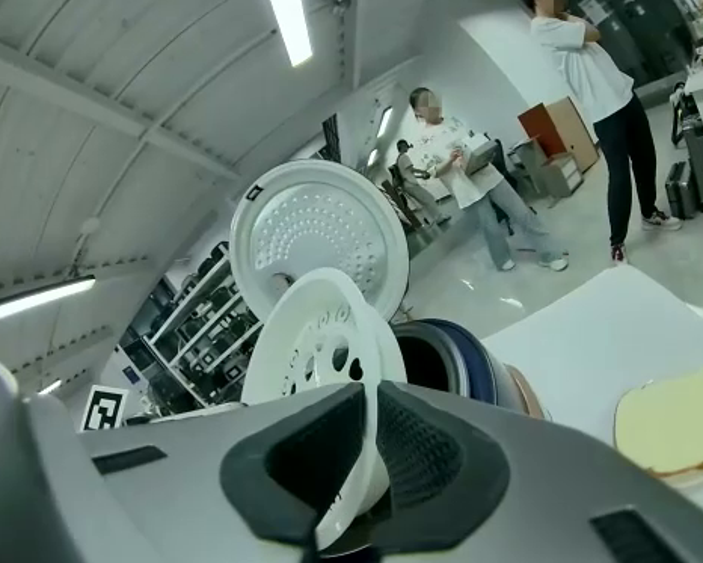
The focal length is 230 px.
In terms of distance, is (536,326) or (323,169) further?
(536,326)

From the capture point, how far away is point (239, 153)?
2.650m

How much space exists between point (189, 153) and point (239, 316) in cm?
202.4

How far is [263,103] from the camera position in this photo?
6.879ft

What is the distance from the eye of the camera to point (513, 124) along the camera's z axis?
2.104 metres

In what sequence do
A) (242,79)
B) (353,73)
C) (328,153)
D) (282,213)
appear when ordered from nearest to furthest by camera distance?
(282,213)
(242,79)
(353,73)
(328,153)

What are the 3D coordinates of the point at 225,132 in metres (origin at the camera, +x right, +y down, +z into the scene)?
(-1.454, -1.652, 2.122)

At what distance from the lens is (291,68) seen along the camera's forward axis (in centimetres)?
184.3

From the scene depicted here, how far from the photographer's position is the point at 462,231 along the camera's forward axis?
10.198 feet

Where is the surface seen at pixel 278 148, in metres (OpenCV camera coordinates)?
(-1.029, -1.798, 2.786)

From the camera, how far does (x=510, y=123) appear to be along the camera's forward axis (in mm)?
2127

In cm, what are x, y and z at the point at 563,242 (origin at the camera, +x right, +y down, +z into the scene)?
(170.8, -30.0, 138.5)

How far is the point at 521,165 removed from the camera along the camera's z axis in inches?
82.98

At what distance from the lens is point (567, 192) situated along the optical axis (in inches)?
66.62

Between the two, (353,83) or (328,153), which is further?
(328,153)

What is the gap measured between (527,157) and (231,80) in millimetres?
3206

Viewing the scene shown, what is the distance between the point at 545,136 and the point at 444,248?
1999 mm

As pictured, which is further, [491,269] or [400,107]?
[400,107]

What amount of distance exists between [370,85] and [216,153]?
232.1 cm

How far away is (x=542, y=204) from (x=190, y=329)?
15.973ft

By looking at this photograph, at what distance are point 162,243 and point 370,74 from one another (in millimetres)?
3971

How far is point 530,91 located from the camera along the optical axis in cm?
166.1

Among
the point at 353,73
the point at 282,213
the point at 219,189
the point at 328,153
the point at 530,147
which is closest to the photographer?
the point at 282,213
